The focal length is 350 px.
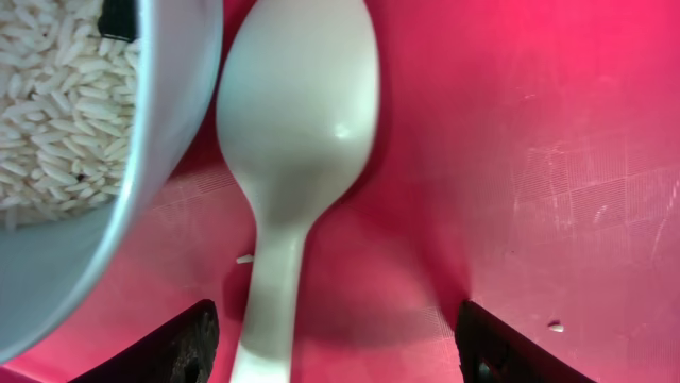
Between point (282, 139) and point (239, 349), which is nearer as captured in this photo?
point (282, 139)

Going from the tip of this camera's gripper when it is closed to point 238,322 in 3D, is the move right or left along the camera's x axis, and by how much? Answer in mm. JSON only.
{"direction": "left", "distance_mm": 30}

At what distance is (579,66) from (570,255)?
48mm

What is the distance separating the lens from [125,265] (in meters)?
0.102

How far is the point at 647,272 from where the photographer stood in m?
0.092

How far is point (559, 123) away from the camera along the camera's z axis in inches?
3.17

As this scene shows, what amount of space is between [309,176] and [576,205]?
6.8cm

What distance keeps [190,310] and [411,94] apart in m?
0.073

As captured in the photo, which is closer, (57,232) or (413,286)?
(57,232)

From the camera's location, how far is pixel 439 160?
85 mm

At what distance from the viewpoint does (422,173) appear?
8.7 centimetres

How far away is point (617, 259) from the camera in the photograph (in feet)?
0.298

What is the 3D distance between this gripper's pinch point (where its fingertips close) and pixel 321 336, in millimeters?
15

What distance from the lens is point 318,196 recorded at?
8.4 centimetres

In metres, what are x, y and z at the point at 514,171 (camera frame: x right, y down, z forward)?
(0.044, -0.005, 0.085)

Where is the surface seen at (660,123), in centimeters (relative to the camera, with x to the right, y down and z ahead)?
(7.5, -1.5, 7.9)

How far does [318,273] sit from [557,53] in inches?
3.14

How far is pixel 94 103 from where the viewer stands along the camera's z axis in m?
0.076

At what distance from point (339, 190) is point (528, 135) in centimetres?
4.7

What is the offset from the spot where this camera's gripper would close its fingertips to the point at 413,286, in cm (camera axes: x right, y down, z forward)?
(2.2, -0.8, 0.3)

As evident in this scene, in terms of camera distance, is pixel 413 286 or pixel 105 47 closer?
pixel 105 47

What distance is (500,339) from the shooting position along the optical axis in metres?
0.071

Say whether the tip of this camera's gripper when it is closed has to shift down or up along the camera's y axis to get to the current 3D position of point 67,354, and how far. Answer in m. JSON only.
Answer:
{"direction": "down", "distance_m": 0.021}

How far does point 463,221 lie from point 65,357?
0.137 meters

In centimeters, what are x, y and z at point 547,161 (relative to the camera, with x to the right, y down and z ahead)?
(5.1, -0.7, 8.4)
